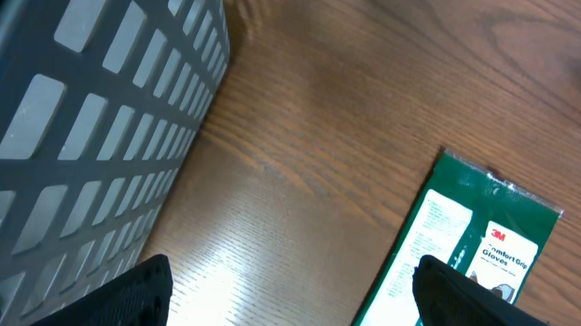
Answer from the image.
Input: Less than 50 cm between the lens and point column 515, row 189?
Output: yes
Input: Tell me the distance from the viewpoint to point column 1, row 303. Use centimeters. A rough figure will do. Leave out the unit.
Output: 11
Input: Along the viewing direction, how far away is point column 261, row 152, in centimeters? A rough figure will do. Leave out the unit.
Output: 32
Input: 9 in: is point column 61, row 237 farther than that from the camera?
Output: no
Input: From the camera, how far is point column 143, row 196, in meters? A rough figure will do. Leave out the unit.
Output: 0.21
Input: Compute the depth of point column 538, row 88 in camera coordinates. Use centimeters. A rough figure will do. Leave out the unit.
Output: 33
